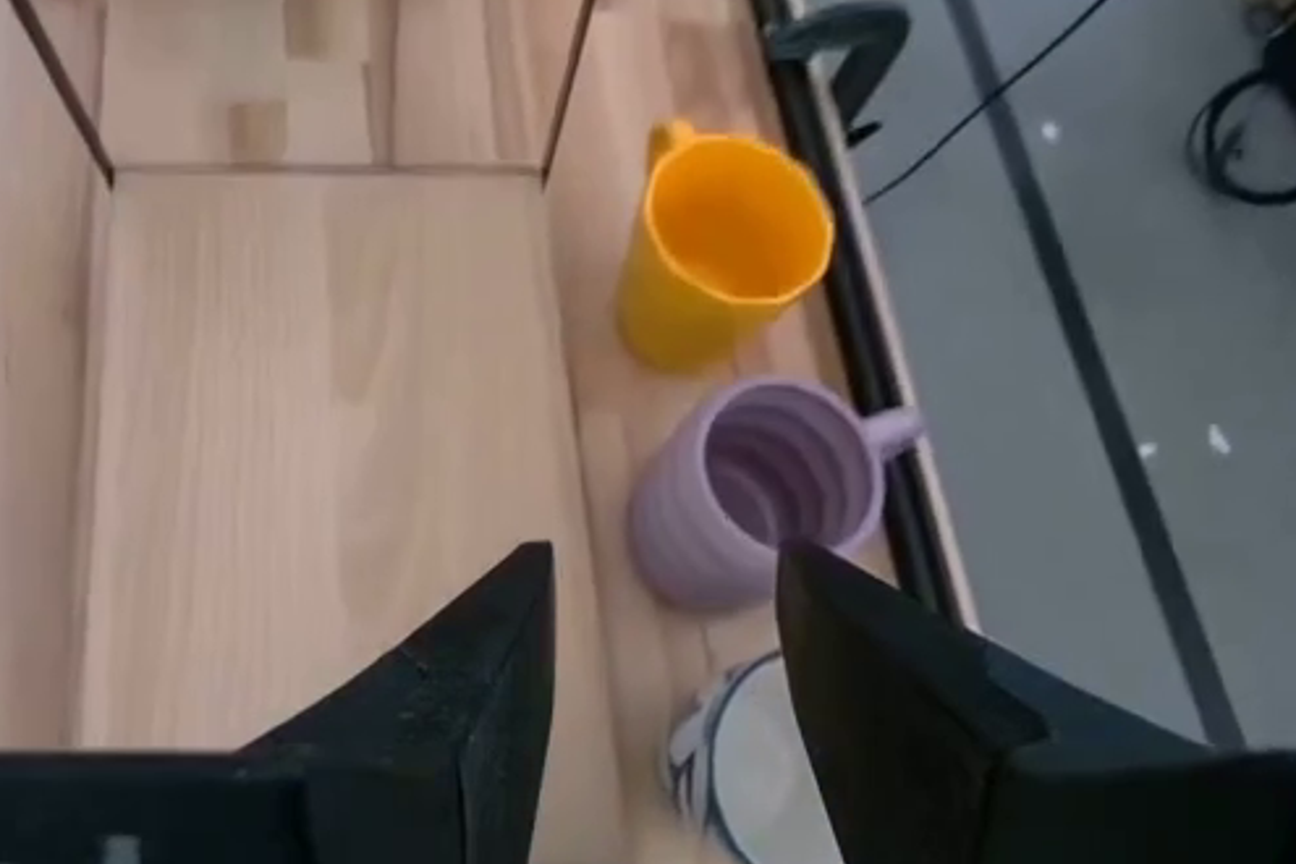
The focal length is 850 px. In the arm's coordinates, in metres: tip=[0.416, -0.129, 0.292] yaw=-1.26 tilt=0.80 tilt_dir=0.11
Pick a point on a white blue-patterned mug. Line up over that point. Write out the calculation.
White blue-patterned mug: at (716, 773)
Where the gripper would land: (483, 740)
Offset right in the picture ≈ 0.074 m
Offset up in the picture ≈ -0.016 m
Picture right, in the arm's axes = (cos(yaw), sin(yaw)) = (cos(-1.26), sin(-1.26)) = (0.306, -0.952)
Picture up, in the arm's axes = (-sin(yaw), cos(yaw)) = (0.952, 0.306)
Move = offset right * picture right + offset up * picture up = 0.074 * (0.306, -0.952) + (-0.016) * (0.952, 0.306) = (0.007, -0.075) m
Goal = tip + move = (0.416, -0.129) + (0.007, -0.075) = (0.423, -0.204) m
Length of the move = sqrt(0.007^2 + (-0.075)^2) = 0.075 m
Lined up before moving (within 0.02 m)? 0.075 >= 0.02, so no
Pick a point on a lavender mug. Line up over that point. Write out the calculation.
Lavender mug: at (763, 475)
Where the gripper would land: (483, 740)
Offset right in the picture ≈ 0.116 m
Offset up in the picture ≈ 0.112 m
Picture right, in the arm's axes = (cos(yaw), sin(yaw)) = (cos(-1.26), sin(-1.26)) = (0.306, -0.952)
Picture up, in the arm's axes = (-sin(yaw), cos(yaw)) = (0.952, 0.306)
Move = offset right * picture right + offset up * picture up = 0.116 * (0.306, -0.952) + 0.112 * (0.952, 0.306) = (0.142, -0.076) m
Goal = tip + move = (0.416, -0.129) + (0.142, -0.076) = (0.558, -0.205) m
Length of the move = sqrt(0.142^2 + (-0.076)^2) = 0.161 m
Lined up before moving (within 0.02 m)? 0.161 >= 0.02, so no
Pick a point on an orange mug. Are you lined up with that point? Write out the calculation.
Orange mug: at (734, 239)
Where the gripper would land: (483, 740)
Offset right in the picture ≈ 0.108 m
Offset up in the picture ≈ 0.234 m
Picture right, in the arm's axes = (cos(yaw), sin(yaw)) = (cos(-1.26), sin(-1.26)) = (0.306, -0.952)
Picture up, in the arm's axes = (-sin(yaw), cos(yaw)) = (0.952, 0.306)
Move = offset right * picture right + offset up * picture up = 0.108 * (0.306, -0.952) + 0.234 * (0.952, 0.306) = (0.256, -0.031) m
Goal = tip + move = (0.416, -0.129) + (0.256, -0.031) = (0.672, -0.160) m
Length of the move = sqrt(0.256^2 + (-0.031)^2) = 0.258 m
Lined up (within 0.02 m)? 0.258 >= 0.02, so no
